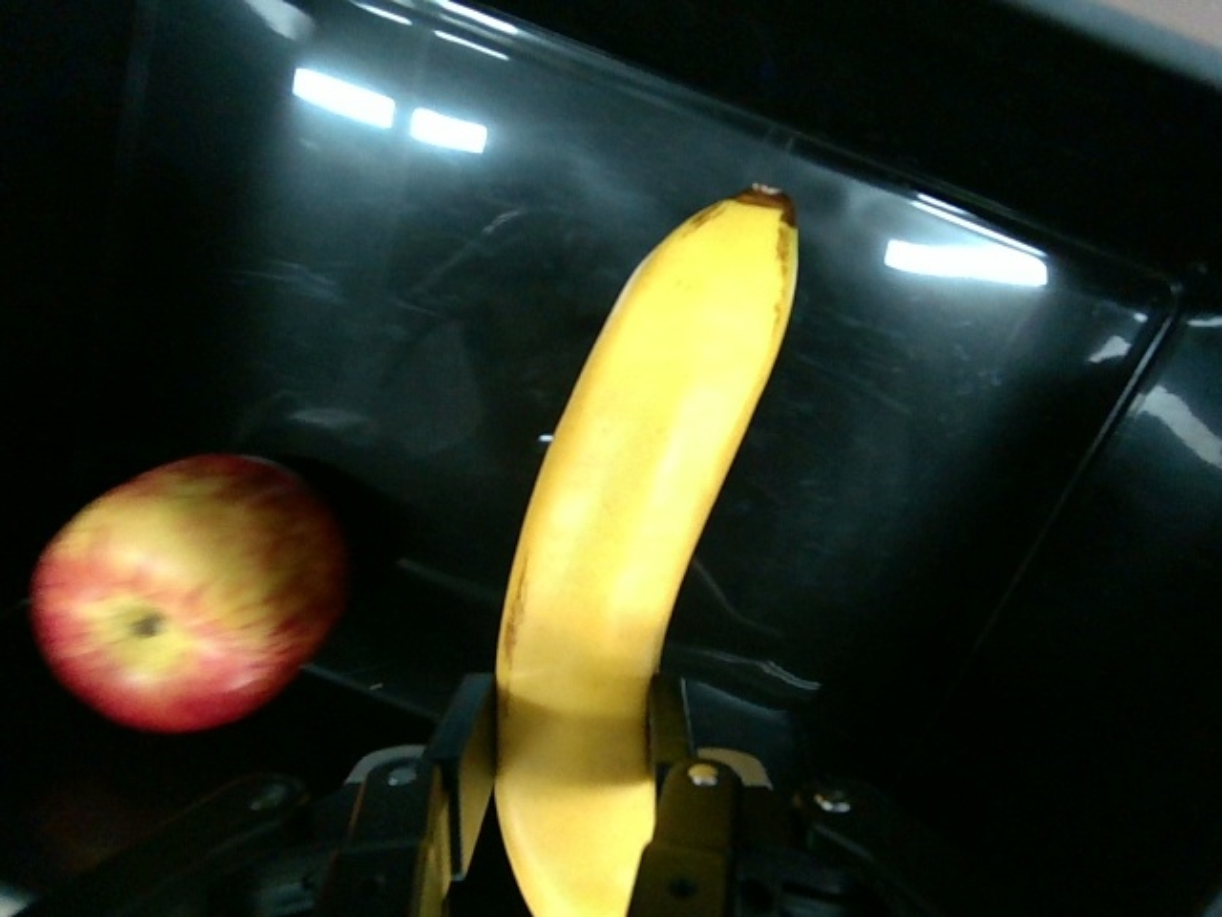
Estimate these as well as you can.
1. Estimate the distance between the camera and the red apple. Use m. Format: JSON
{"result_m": 0.182}
